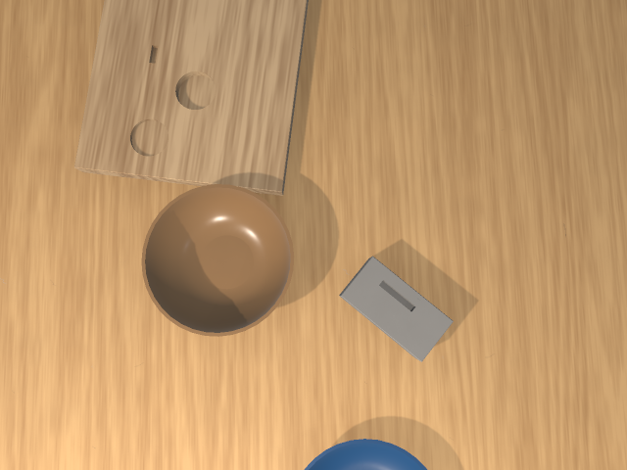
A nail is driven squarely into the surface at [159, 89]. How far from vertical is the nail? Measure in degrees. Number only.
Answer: 0
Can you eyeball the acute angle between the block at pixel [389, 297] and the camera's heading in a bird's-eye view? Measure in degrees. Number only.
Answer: 48
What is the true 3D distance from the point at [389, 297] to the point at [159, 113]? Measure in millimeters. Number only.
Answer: 269
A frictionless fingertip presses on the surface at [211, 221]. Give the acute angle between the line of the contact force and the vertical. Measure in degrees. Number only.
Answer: 37
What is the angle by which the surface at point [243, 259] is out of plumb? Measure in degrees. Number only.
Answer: 90
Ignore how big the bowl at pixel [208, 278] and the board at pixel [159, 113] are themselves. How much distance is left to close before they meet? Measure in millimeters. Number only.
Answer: 13
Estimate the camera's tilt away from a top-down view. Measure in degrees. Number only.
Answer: 7
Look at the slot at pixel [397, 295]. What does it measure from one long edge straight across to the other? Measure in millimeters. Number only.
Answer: 6
